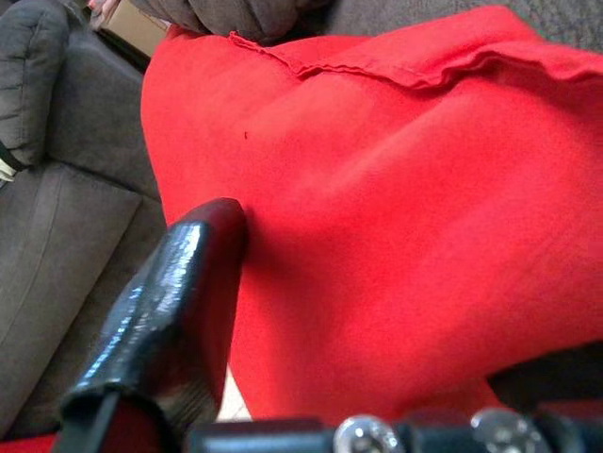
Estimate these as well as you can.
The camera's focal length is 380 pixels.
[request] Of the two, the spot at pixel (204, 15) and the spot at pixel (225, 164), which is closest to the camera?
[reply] the spot at pixel (225, 164)
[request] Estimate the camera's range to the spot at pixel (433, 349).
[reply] roughly 6.4 cm
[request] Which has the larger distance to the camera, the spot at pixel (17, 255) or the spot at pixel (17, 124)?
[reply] the spot at pixel (17, 255)
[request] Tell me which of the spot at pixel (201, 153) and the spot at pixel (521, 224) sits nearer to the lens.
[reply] the spot at pixel (521, 224)
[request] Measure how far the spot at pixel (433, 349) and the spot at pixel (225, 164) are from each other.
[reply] roughly 8.6 cm
